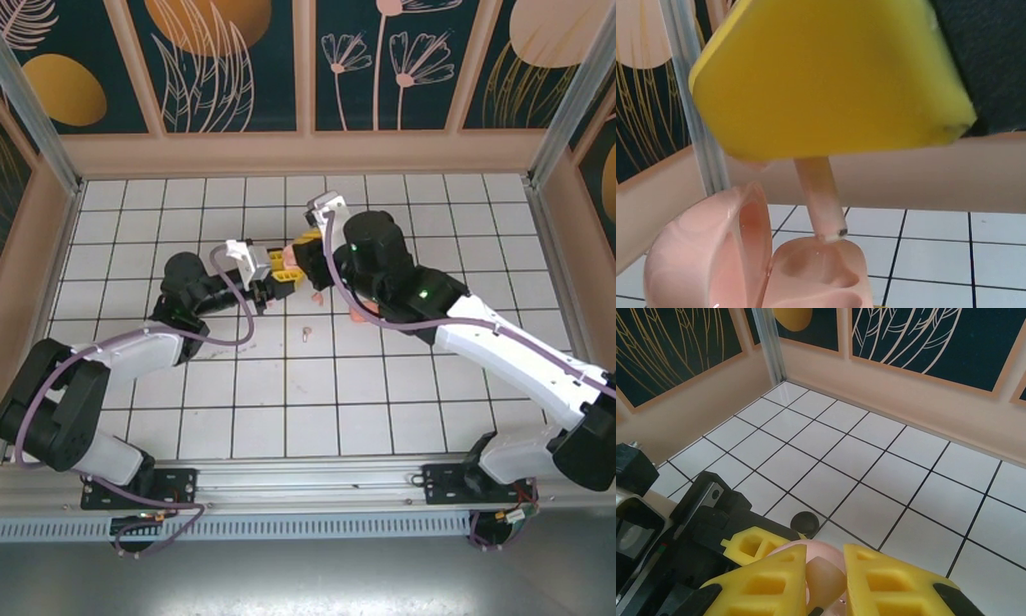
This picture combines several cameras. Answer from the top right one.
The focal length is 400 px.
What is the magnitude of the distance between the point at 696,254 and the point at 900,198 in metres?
0.714

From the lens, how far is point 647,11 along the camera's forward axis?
0.703 metres

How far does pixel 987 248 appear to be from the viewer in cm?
54.0

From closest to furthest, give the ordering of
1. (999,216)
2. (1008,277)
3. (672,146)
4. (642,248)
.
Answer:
(1008,277) < (999,216) < (642,248) < (672,146)

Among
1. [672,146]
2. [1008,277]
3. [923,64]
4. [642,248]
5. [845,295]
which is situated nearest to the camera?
[923,64]

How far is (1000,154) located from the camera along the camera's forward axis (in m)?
0.673

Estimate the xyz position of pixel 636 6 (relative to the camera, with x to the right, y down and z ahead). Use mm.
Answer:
(-314, -250, 680)

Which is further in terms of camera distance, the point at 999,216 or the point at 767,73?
the point at 999,216

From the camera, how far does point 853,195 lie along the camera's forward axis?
2.547ft

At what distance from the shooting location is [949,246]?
0.556 metres

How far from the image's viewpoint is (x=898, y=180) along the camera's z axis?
74.0 centimetres

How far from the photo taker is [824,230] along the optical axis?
0.080 metres

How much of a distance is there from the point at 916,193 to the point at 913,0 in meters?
0.714

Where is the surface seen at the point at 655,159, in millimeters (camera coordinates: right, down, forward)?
(-300, 9, 710)

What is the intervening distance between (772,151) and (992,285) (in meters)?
0.484

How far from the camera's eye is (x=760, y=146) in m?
0.063

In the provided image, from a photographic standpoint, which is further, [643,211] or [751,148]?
[643,211]

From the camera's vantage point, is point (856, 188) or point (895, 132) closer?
point (895, 132)

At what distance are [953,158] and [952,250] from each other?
0.204 meters

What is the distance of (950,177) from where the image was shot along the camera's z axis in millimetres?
710

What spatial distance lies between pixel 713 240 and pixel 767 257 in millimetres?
26

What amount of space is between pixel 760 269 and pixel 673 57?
766mm

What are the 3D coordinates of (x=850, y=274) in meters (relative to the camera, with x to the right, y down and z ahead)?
(0.006, 0.024, 0.079)
